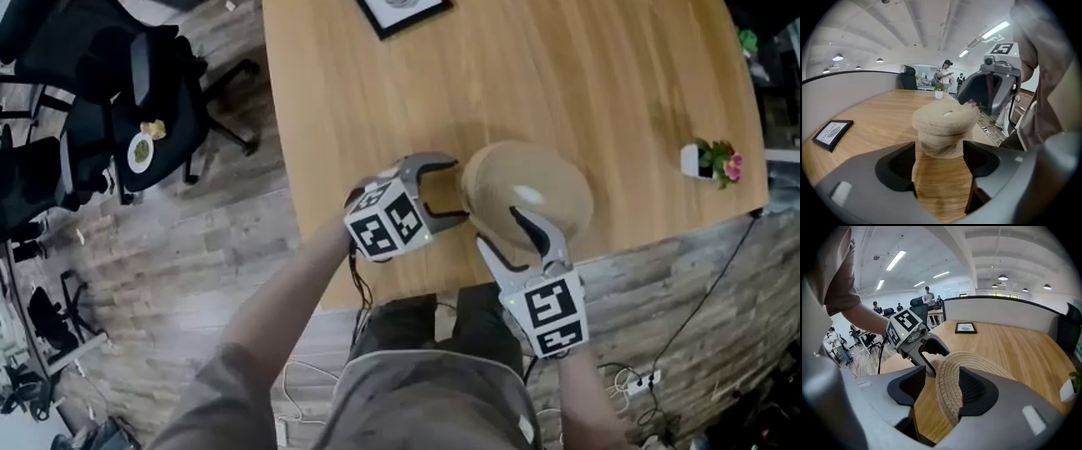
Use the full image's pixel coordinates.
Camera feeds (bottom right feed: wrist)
[request] how far away is the spot at pixel x=898, y=284 from the spot at pixel x=970, y=351
Report lengths in centimetres.
[reply] 697.6
[request] how far away is the spot at pixel x=946, y=321 from the spot at pixel x=987, y=322
Report lengths in centimetres.
[reply] 45.8
[request] how far away is the spot at pixel x=973, y=326 from the spot at pixel x=965, y=343
Report lengths in centimetres.
[reply] 24.3
[request] Assess if the spot at pixel x=973, y=326 is at a larger distance from the camera than the spot at pixel x=898, y=284. Yes or no?
[reply] No.
[request] Please tell me whether the spot at pixel x=965, y=343 or the spot at pixel x=970, y=351 is farther from the camera.
[reply] spot at pixel x=965, y=343
[request] Depth to the spot at pixel x=966, y=304, please. Report lengths in centimetres.
[reply] 61.8
